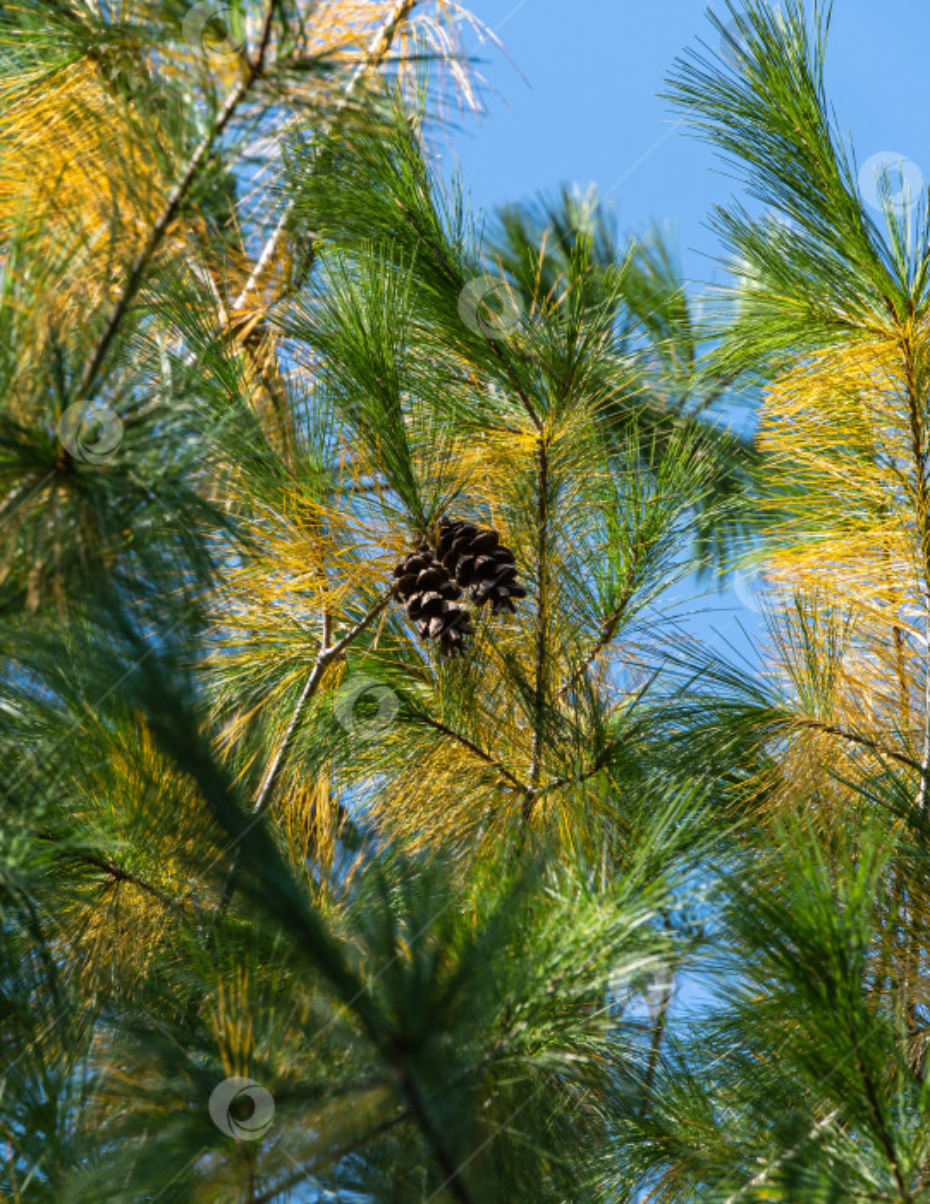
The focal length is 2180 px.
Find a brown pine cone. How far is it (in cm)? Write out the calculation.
Pixel: (432, 601)
Endpoints: (409, 554), (459, 654)
Size in pixels = √((459 - 409)² + (654 - 554)²) = 112 px
Physical size ≈ 7.9 cm
Depth = focal length × physical size / size in pixels = 2180 × 7.9 / 112 = 153.8 cm
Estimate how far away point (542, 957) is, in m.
1.229
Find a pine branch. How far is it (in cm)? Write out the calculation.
Pixel: (540, 621)
Endpoints: (526, 828), (544, 436)
Size in pixels = √((544 - 526)² + (828 - 436)²) = 392 px
Physical size ≈ 28.4 cm
Depth = focal length × physical size / size in pixels = 2180 × 28.4 / 392 = 157.9 cm
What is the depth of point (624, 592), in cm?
163.2
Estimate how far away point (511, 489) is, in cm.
161.2
